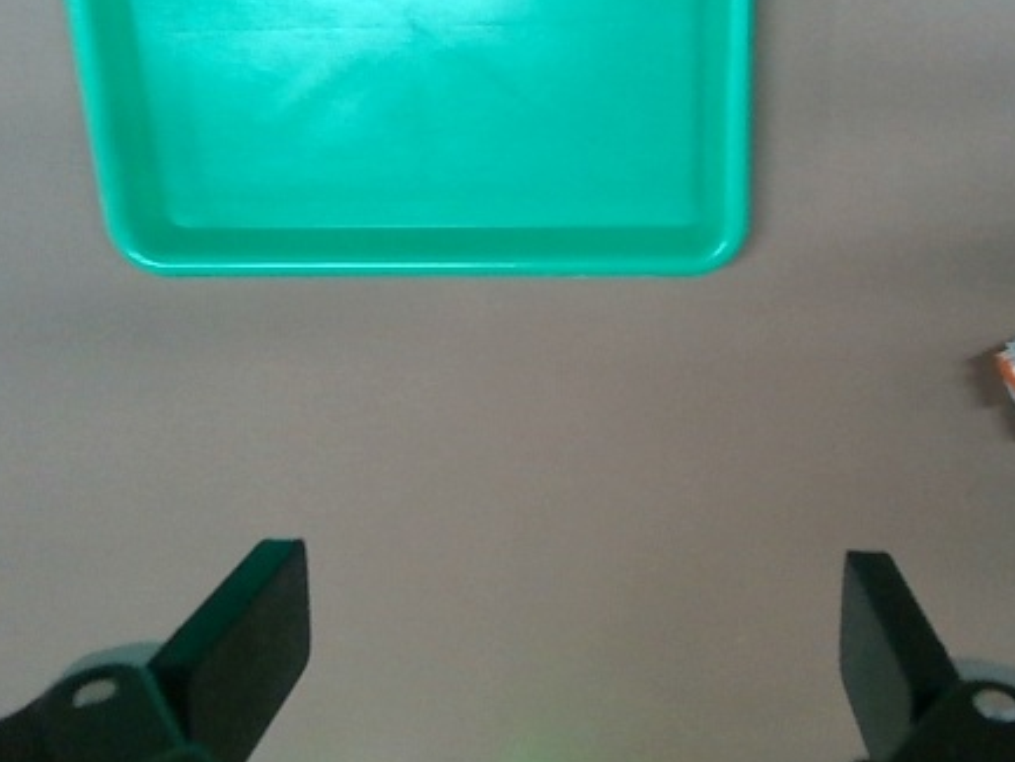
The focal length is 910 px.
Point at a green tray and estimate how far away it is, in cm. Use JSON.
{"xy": [409, 1], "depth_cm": 46.2}
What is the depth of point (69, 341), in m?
0.52
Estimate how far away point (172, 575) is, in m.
0.57
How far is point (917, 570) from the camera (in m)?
0.55
